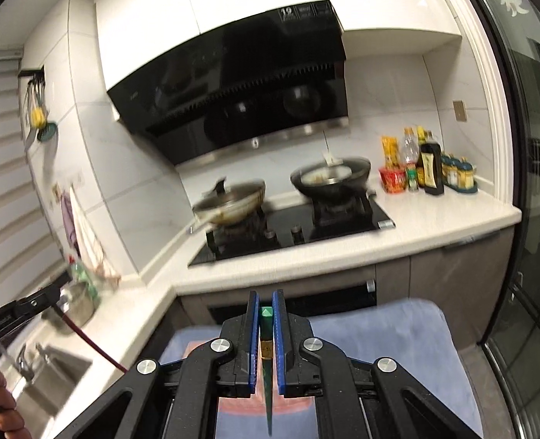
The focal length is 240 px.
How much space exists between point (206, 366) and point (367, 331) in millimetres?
477

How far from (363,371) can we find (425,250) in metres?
0.709

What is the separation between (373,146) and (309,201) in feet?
1.410

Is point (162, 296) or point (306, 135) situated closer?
point (162, 296)

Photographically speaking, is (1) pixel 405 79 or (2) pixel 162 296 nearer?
(2) pixel 162 296

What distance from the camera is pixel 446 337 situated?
33.8 centimetres

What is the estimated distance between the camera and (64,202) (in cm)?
69.2

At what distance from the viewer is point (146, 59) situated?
0.650m

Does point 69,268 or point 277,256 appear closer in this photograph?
point 277,256

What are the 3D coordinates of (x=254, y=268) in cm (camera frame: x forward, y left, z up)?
(72.4, 4.7, -14.9)

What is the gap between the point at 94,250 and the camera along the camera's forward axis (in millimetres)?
718

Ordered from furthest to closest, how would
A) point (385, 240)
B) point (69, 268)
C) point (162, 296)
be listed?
1. point (69, 268)
2. point (162, 296)
3. point (385, 240)

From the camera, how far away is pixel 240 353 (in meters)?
0.075

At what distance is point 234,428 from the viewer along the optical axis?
11.92 inches

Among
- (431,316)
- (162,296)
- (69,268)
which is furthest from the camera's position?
(69,268)

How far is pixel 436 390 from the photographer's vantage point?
0.819 feet

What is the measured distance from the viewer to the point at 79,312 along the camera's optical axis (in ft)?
2.002

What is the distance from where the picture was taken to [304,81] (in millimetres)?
833

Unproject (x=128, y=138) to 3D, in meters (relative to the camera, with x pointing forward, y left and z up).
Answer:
(0.862, 0.609, 0.365)

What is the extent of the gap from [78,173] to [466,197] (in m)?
1.518

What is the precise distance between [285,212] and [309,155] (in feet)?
1.006

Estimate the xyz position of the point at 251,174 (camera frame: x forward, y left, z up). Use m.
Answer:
(1.200, 0.092, 0.229)

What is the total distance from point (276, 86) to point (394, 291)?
2.873ft
